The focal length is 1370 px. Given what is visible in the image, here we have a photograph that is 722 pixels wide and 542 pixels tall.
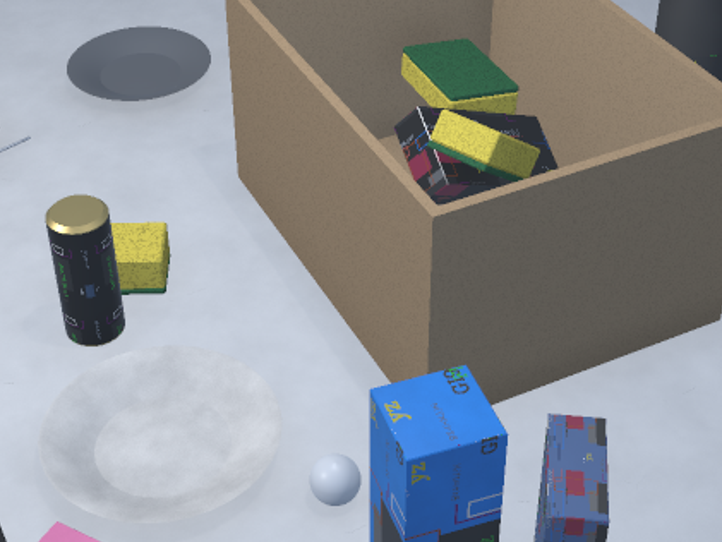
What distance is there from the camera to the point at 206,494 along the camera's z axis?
3.498ft

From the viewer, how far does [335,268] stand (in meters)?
1.219

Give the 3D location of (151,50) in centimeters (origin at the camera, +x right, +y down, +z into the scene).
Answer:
(-24.5, -25.8, 159.5)

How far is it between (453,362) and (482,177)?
0.218 meters

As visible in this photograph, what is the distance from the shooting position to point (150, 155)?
4.723ft

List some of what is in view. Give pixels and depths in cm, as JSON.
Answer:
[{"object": "sponge", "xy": [458, 78], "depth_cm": 131.4}, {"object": "box", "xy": [568, 537], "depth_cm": 86.5}]

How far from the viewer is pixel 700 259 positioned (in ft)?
3.840

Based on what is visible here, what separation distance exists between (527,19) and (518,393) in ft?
1.339

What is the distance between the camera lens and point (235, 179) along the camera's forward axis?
140.6cm

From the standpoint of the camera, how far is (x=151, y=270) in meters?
1.247

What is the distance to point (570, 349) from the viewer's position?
115.9cm

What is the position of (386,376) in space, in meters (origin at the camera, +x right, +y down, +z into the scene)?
(0.022, 0.090, 1.180)

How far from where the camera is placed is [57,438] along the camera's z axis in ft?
3.618
